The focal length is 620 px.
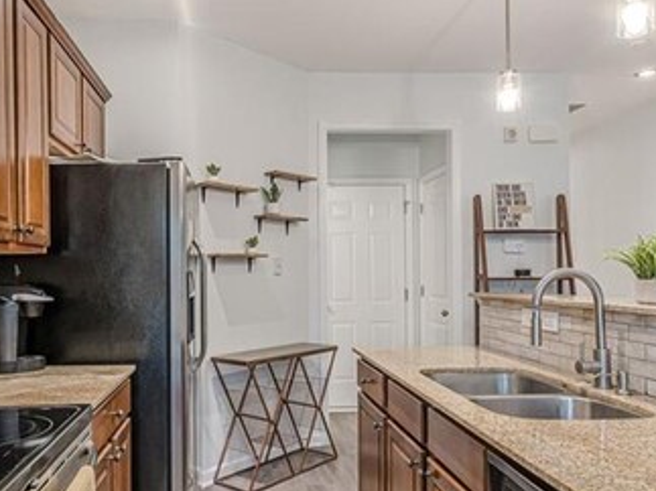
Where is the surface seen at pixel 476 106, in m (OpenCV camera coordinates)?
(1.08, -1.03, 4.90)

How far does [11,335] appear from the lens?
2257 mm

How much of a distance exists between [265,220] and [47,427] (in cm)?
280

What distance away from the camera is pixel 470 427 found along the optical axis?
1550 mm

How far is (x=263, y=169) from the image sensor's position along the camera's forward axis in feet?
13.9

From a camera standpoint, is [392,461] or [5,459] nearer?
[5,459]

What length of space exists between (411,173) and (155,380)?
11.9ft

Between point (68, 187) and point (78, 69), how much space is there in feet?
2.23

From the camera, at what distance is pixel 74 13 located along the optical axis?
3480mm

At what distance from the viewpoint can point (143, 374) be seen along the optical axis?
2.49 m

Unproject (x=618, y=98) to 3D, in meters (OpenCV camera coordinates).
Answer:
(2.48, -1.26, 5.84)

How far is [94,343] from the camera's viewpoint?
2.48 metres

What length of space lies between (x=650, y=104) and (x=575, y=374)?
4517 millimetres

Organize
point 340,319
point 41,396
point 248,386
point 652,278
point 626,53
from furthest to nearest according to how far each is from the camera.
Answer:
point 340,319, point 626,53, point 248,386, point 652,278, point 41,396

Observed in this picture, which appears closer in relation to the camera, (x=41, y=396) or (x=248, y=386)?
(x=41, y=396)

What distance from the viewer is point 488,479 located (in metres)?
1.47

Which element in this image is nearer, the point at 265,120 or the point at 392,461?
the point at 392,461

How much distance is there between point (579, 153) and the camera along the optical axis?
23.7 feet

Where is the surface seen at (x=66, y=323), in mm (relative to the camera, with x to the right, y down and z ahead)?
(-1094, 326, 2470)

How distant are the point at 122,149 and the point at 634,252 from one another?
8.82ft

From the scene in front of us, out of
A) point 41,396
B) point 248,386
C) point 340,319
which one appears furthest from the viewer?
point 340,319

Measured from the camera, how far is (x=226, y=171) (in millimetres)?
3944

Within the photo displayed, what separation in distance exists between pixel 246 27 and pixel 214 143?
71 cm
